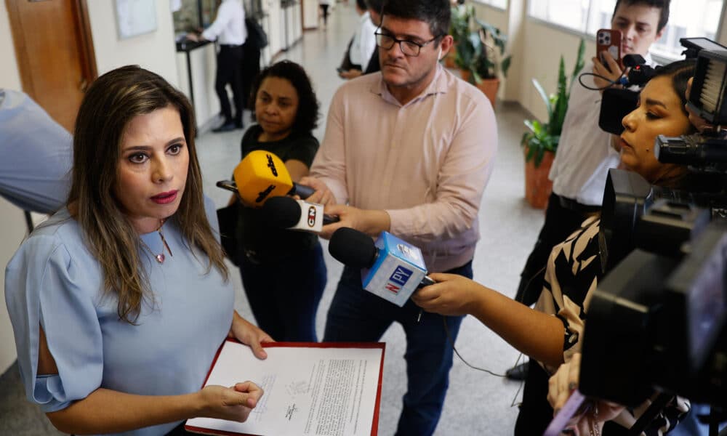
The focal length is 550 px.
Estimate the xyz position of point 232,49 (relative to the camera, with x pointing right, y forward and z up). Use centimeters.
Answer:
(-143, 600, 184)

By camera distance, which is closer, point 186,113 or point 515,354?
point 186,113

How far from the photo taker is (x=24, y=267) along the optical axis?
1.01 meters

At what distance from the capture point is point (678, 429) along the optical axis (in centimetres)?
99

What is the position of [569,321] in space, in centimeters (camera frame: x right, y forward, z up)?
(38, 102, -19)

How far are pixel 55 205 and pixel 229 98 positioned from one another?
5118mm

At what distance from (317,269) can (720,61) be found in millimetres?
1537

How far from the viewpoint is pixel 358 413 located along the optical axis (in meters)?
1.13

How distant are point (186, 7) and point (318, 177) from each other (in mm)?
4978

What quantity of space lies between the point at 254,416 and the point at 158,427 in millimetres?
227

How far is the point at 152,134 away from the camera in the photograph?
3.59ft

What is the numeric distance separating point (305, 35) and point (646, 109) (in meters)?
14.5

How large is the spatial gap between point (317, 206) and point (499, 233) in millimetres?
2761

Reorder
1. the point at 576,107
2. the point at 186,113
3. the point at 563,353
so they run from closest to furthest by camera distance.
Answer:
the point at 563,353
the point at 186,113
the point at 576,107

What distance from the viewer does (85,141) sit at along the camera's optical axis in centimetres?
108

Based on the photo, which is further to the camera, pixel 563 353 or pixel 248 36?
pixel 248 36

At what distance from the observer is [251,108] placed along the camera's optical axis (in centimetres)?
235

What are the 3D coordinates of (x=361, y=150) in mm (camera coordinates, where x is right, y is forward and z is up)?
(-6, 1707, 208)

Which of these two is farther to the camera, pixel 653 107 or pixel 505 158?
pixel 505 158

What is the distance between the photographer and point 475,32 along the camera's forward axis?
23.1ft

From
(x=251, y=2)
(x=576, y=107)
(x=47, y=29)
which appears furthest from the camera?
(x=251, y=2)

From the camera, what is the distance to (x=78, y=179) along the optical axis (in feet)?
3.61

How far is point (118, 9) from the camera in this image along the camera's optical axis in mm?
3676
